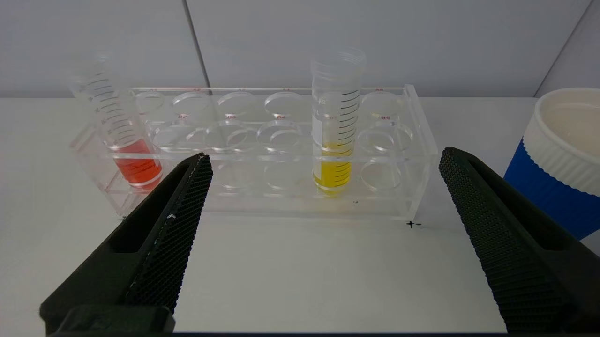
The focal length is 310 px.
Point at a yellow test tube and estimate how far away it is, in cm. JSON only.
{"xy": [335, 121], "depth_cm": 17.9}
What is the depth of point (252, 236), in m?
0.231
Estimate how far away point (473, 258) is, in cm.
21.4
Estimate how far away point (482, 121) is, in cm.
32.1
